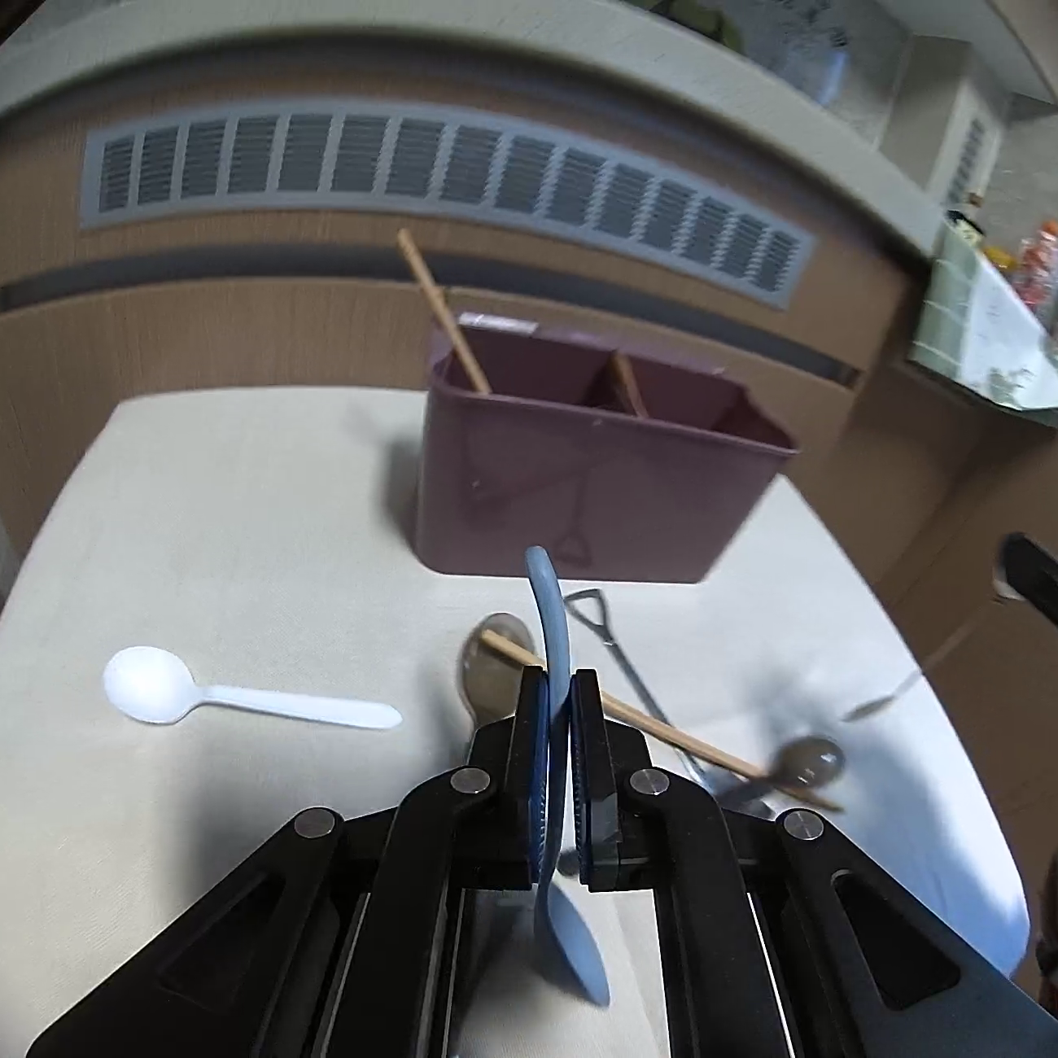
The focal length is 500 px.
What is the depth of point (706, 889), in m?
0.052
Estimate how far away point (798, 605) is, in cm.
31.4
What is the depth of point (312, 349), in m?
0.325
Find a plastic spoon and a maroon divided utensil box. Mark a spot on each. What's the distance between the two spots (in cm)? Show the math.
Plastic spoon: pixel (148, 681), depth ≈ 15.8 cm
Maroon divided utensil box: pixel (551, 461), depth ≈ 21.3 cm
Gap across the image ≈ 19.9 cm
Depth gap = 21.3 − 15.8 = 5.5 cm
Distance = √(gap across the image² + depth gap²) = √(19.9² + 5.5²) = 20.6 cm
